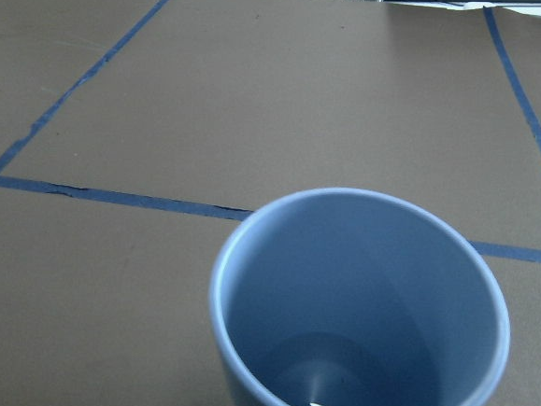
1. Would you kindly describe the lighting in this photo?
The lighting is rather dim and soft, with no harsh shadows.
2. Is point (x=486, y=30) nearer the camera than point (x=385, y=337), or is it the reverse?
point (x=385, y=337)
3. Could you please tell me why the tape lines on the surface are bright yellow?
They are actually blue, not yellow.
4. Tell me the distance between the camera and point (x=514, y=134).
35.3 cm
5. What distance is the cup at (x=356, y=307) from the camera at?
17.7 cm
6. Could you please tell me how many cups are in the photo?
There is one cup in the photo.
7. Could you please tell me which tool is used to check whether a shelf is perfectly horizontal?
A spirit level.
